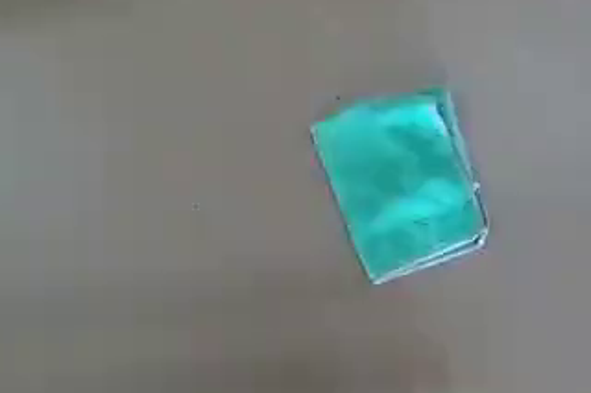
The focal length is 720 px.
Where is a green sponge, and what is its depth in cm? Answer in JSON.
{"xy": [399, 187], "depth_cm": 60.3}
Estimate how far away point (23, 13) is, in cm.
61.5
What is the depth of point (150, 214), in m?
0.629
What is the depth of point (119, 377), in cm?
64.5
